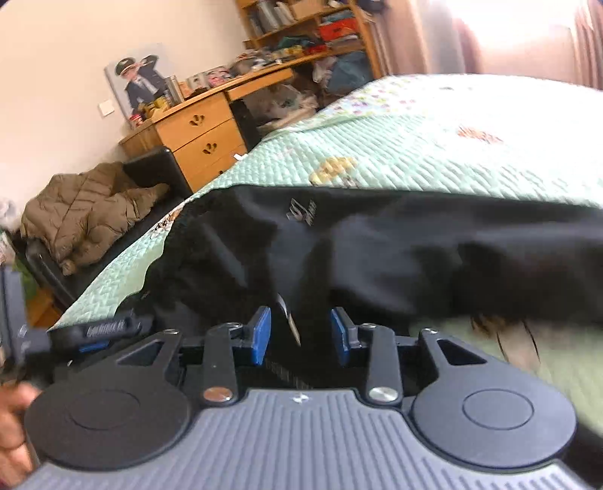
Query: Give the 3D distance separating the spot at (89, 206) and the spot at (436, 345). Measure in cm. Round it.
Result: About 131 centimetres
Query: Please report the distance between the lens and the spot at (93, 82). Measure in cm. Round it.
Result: About 112 centimetres
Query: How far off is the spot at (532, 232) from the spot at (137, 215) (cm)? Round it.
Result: About 116 centimetres
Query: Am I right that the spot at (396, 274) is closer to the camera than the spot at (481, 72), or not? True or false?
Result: True
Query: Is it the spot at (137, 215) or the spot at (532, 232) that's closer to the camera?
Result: The spot at (532, 232)
